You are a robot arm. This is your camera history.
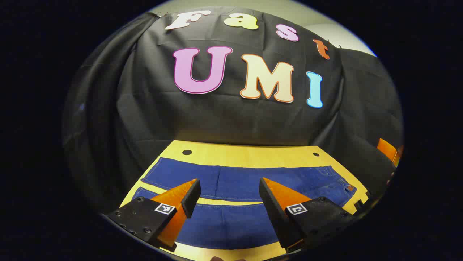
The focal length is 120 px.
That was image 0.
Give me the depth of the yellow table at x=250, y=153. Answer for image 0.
The yellow table at x=250, y=153 sits about 63.2 cm away.
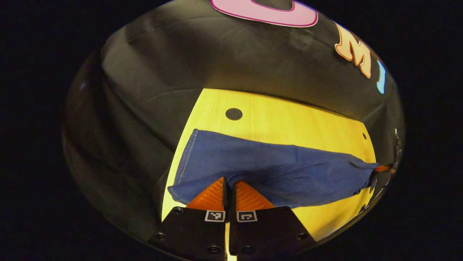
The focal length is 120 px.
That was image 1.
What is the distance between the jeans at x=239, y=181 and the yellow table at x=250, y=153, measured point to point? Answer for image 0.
Somewhere around 24.2 cm.
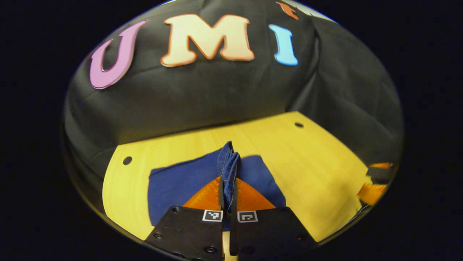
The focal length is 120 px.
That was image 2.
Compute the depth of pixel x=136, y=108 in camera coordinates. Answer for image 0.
I'd say 59.8 cm.
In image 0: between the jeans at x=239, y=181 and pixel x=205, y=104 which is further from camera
Pixel x=205, y=104 is the farther one.
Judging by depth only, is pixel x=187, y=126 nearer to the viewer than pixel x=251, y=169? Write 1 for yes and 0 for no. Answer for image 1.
0
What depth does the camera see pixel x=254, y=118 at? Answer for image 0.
Around 65.7 cm.
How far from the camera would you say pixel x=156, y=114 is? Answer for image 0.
The camera is 63.9 cm from pixel x=156, y=114.
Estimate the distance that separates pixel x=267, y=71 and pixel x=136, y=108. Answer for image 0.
About 89.7 cm apart.
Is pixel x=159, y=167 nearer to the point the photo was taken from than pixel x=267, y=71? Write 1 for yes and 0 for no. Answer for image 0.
1
